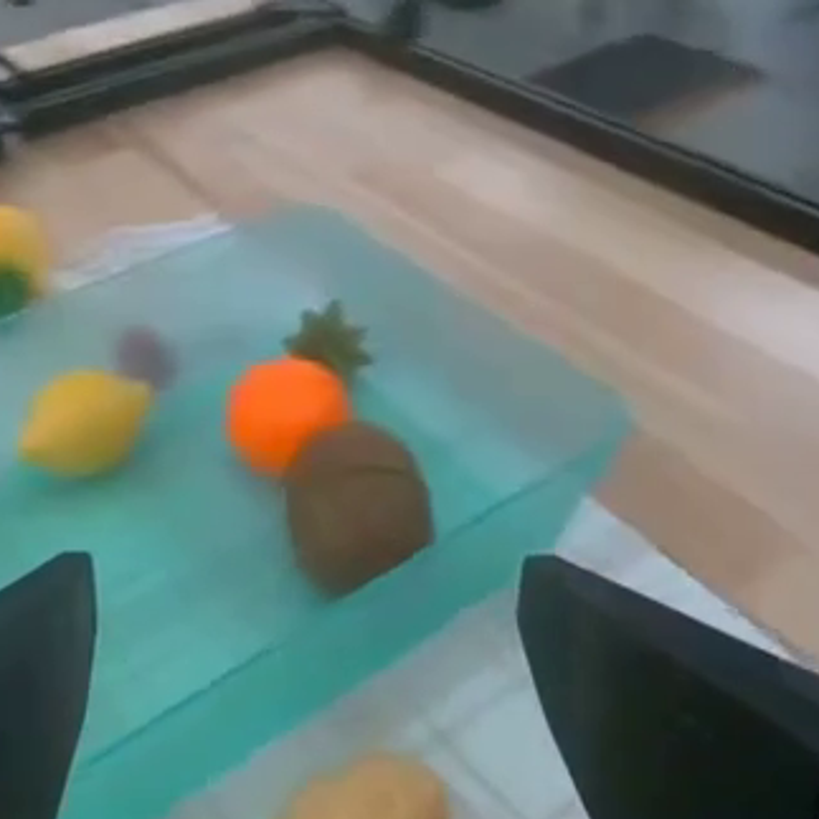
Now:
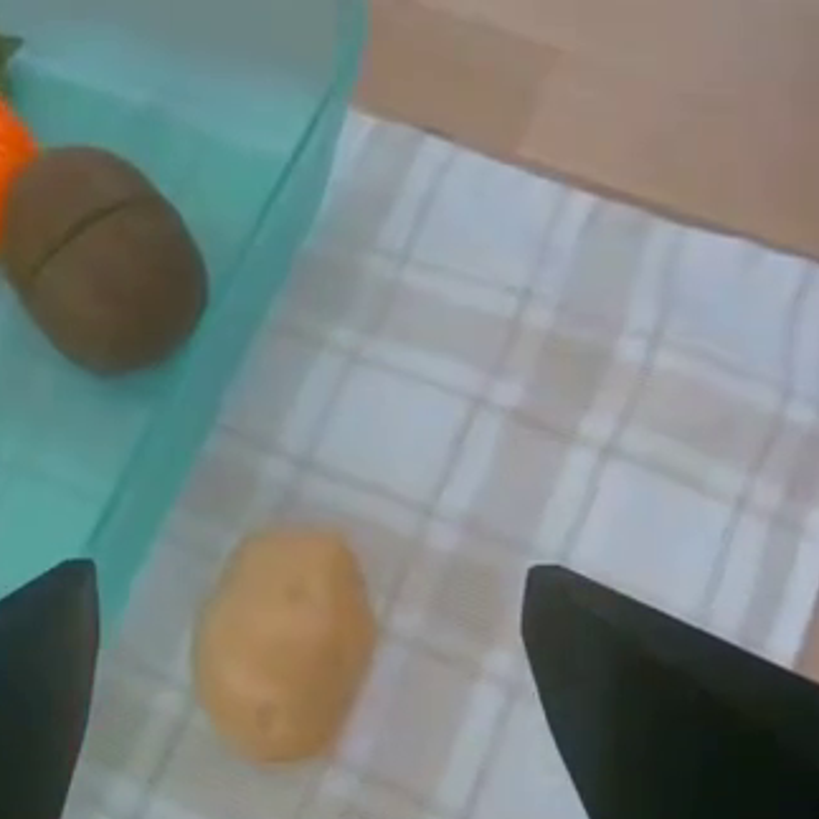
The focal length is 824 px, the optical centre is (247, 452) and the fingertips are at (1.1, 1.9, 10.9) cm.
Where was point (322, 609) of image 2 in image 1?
out of view
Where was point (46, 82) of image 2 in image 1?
[376, 392]
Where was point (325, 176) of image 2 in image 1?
[550, 539]
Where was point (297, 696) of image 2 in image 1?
out of view
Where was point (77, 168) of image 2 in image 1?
[369, 435]
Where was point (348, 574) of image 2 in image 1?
out of view
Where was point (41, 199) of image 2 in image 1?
[334, 447]
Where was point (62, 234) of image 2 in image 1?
[337, 472]
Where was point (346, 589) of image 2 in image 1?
out of view
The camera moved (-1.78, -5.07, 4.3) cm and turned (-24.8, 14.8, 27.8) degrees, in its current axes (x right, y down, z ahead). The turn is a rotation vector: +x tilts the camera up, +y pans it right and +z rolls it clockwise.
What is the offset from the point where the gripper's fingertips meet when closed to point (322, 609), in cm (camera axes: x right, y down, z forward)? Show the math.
Same point in image 1: out of view, so can't triangulate
Depth by eye ≈ 20.2 cm
Right of the camera = (x - centre x) · depth / focal length = (322 - 247) · 20.2 / 824 = 1.8 cm
Down from the camera = (y - centre y) · depth / focal length = (609 - 452) · 20.2 / 824 = 3.8 cm
Offset = (right, down, depth) - fingertips = (1.8, 3.8, 20.2) - (1.1, 1.9, 10.9) = (0.7, 1.9, 9.3) cm
Between the fingers? no
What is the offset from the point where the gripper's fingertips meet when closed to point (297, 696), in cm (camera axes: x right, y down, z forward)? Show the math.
Same point in image 1: out of view, so can't triangulate
Depth by eye ≈ 20.0 cm
Right of the camera = (x - centre x) · depth / focal length = (297 - 247) · 20.0 / 824 = 1.2 cm
Down from the camera = (y - centre y) · depth / focal length = (696 - 452) · 20.0 / 824 = 5.9 cm
Offset = (right, down, depth) - fingertips = (1.2, 5.9, 20.0) - (1.1, 1.9, 10.9) = (0.1, 4.0, 9.1) cm
Between the fingers? no
